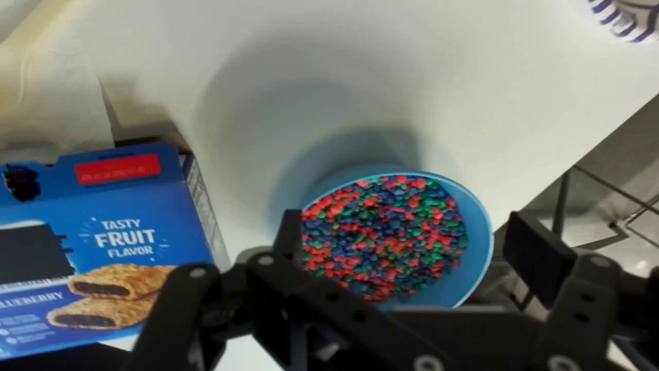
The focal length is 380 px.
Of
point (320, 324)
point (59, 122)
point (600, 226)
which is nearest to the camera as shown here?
point (320, 324)

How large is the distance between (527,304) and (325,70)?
1.766 metres

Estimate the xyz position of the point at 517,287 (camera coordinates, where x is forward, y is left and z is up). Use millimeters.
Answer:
(1663, -814, -443)

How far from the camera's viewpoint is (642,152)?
4.503ft

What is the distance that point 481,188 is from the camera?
1.136 feet

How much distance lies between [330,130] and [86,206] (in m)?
0.176

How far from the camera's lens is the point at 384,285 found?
341 millimetres

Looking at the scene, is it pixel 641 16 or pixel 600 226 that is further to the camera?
pixel 600 226

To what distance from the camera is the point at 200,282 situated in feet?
0.339

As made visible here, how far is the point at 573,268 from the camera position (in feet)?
0.374

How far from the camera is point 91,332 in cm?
31.0

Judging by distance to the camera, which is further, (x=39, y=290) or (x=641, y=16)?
(x=39, y=290)

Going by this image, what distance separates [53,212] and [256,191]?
0.137 meters

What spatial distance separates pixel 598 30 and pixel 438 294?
0.242m

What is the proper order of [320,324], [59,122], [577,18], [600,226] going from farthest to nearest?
[600,226] → [577,18] → [59,122] → [320,324]

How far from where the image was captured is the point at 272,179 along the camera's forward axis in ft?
1.010

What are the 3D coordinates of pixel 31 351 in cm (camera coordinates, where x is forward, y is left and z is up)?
(31.3, 24.9, -13.6)

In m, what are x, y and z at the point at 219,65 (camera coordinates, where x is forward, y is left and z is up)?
(0.254, 0.076, 0.082)

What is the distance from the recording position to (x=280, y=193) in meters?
0.316

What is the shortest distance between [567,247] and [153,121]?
258 millimetres

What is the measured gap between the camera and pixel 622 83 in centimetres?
30.9

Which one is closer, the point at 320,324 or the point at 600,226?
the point at 320,324

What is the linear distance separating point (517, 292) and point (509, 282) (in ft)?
0.316
